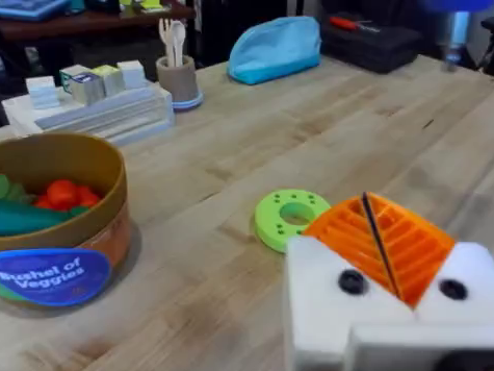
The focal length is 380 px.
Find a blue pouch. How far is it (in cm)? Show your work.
Pixel: (277, 47)
Edges: (266, 22), (280, 76)
Size in pixels = sqrt((280 - 266)^2 + (76 - 22)^2) = 56 px
Physical size: about 10.0 cm
Distance from the camera = focal length * physical size / size in pixels = 380 * 10.0 / 56 = 67.9 cm
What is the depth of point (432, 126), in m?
0.625
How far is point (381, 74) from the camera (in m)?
0.800
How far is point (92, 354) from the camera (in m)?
0.288
